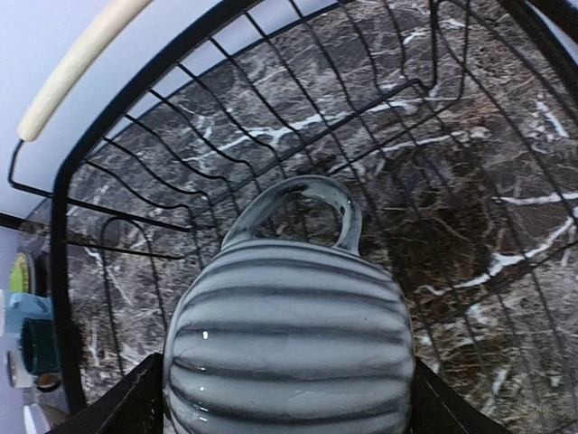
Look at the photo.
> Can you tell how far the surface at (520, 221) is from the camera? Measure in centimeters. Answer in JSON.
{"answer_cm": 18.1}
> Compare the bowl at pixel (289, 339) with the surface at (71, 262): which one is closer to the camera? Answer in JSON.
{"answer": "bowl at pixel (289, 339)"}
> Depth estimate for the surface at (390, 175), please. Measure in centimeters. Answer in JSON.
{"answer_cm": 23.8}
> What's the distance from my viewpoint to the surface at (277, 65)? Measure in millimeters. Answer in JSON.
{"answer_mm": 323}
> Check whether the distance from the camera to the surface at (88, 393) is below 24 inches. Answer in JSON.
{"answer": true}
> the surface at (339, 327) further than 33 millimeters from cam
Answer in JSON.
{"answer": true}
